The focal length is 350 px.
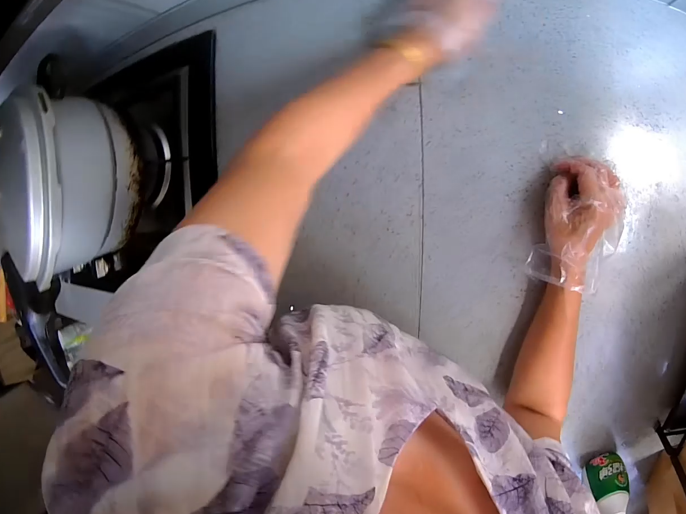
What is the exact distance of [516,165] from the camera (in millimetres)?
339

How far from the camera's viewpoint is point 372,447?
0.531 feet

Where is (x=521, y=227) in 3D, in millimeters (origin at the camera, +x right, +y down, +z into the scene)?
(200, -35, 354)

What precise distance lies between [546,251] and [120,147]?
501 millimetres

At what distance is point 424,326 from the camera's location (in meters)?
0.42

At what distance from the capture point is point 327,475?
5.32 inches

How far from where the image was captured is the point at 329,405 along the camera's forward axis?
176mm

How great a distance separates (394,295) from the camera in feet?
1.38

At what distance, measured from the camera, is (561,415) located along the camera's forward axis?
0.33m

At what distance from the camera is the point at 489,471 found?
18.9 cm

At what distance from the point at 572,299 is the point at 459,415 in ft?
0.65

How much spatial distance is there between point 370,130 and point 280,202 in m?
0.17

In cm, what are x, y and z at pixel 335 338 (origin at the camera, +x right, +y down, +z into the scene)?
(-0.5, 5.8, 24.2)

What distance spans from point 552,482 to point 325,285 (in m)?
0.35

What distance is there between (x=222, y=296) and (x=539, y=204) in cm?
33.8

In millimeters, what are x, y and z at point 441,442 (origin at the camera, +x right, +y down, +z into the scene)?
(72, 134, 220)

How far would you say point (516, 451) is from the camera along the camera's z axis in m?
0.21
